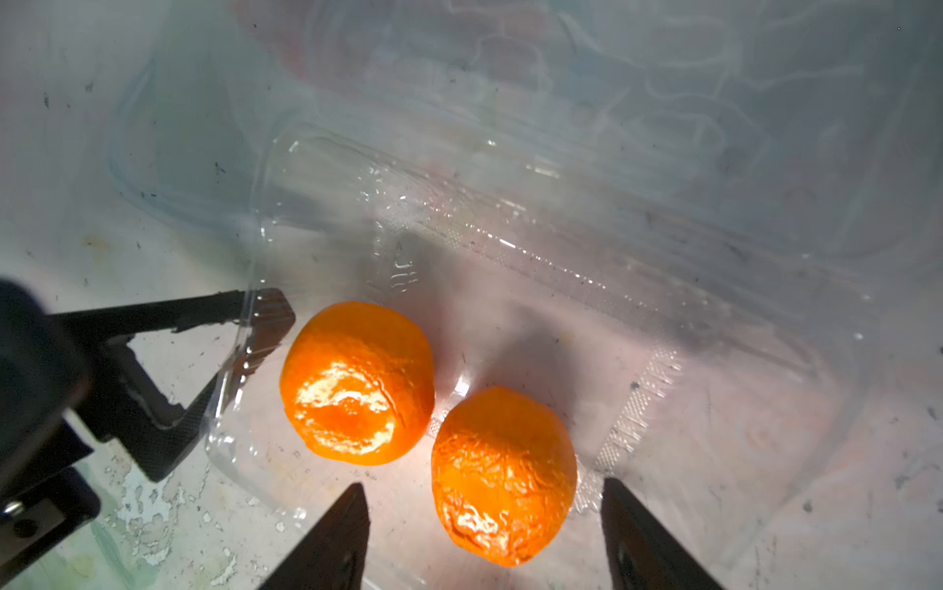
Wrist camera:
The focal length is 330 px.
the orange near (358, 390) left or right of hand = Left
